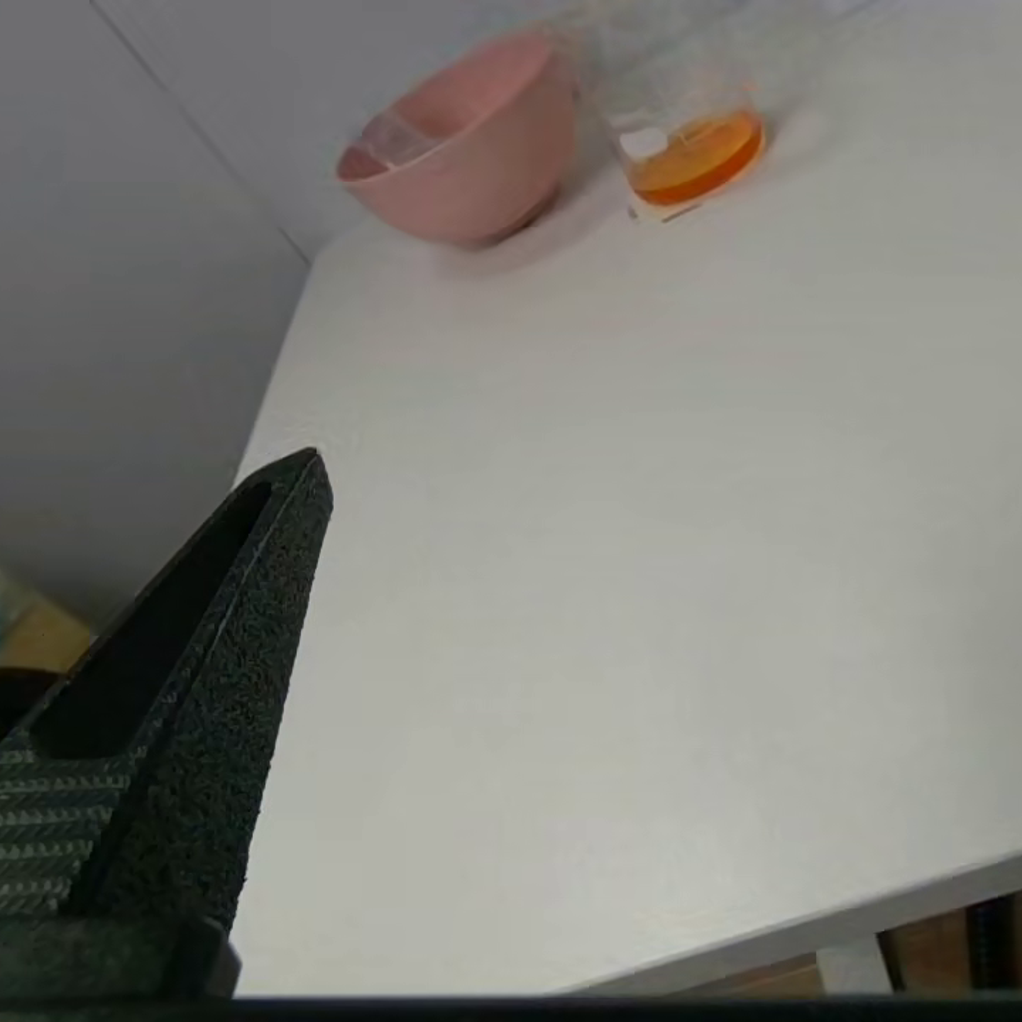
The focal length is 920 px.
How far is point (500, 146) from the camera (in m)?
0.481
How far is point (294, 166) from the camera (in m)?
0.664
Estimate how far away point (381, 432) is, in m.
0.451
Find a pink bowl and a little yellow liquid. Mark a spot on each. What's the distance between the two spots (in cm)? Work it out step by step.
Pink bowl: pixel (467, 193), depth ≈ 49.6 cm
Little yellow liquid: pixel (713, 146), depth ≈ 45.4 cm
Gap across the image ≈ 12.9 cm
Depth gap = 49.6 − 45.4 = 4.2 cm
Straight-line distance = √(gap across the image² + depth gap²) = √(12.9² + 4.2²) = 13.6 cm
